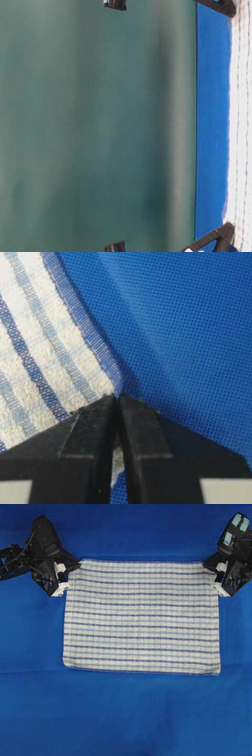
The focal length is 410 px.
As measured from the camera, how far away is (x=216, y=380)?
5.57 inches

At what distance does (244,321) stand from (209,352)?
0.017m

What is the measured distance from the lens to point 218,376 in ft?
0.465

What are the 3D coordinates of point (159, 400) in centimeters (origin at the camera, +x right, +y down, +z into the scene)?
(1.2, 0.8, 14.6)

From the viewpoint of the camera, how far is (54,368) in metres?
0.158

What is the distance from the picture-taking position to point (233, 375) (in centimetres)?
14.2

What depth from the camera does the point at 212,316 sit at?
14.4 cm

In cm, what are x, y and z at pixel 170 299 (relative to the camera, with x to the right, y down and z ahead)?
(1.6, -2.7, 14.4)

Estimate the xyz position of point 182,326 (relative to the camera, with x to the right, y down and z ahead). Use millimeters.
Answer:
(20, -18, 143)

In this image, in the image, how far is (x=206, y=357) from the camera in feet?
0.466

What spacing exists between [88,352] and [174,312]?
1.35 inches

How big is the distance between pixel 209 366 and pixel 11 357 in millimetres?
68

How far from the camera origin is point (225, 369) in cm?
14.2

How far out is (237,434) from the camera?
0.461 feet

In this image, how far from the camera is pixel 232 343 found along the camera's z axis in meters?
0.143
